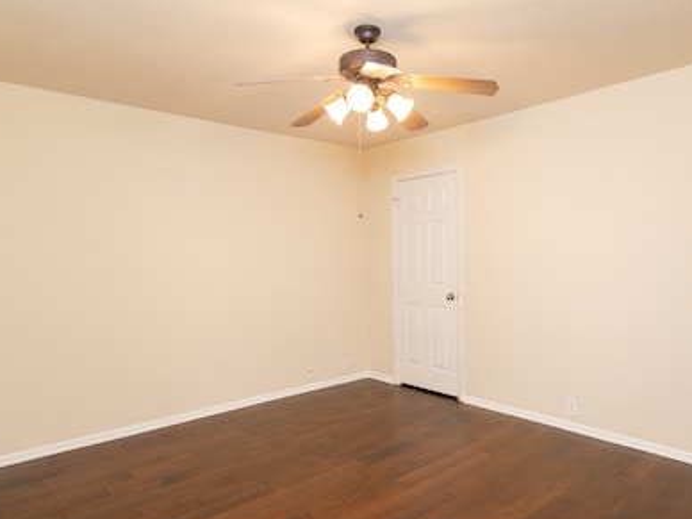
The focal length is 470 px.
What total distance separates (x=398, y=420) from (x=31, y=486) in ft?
8.18

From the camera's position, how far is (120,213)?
388cm

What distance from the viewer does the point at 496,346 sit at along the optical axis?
4.02 metres

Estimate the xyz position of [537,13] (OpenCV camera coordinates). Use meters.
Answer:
(0.96, -1.21, 2.23)

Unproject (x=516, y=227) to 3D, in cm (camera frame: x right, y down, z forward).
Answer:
(147, -27, 385)

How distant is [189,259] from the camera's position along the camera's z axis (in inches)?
166

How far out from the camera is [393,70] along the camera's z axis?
86.8 inches

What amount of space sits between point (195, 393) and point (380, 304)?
6.77 ft

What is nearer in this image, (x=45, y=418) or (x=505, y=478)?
(x=505, y=478)

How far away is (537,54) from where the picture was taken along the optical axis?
270cm

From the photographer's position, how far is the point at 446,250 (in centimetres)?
446

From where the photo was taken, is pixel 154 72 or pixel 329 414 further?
pixel 329 414

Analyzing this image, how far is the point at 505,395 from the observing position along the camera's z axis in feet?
12.9

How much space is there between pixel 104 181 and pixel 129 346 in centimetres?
129

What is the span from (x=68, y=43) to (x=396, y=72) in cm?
187

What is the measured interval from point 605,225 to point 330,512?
8.70 feet

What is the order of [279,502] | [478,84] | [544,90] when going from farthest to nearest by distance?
[544,90]
[279,502]
[478,84]

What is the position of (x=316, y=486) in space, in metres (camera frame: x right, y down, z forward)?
(-0.16, 1.38, 2.88)

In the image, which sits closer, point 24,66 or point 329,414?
point 24,66

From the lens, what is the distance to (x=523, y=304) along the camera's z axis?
12.5ft

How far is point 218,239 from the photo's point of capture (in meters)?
4.36

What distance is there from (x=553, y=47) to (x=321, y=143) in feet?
9.18

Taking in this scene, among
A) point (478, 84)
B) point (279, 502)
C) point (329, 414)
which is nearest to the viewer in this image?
point (478, 84)
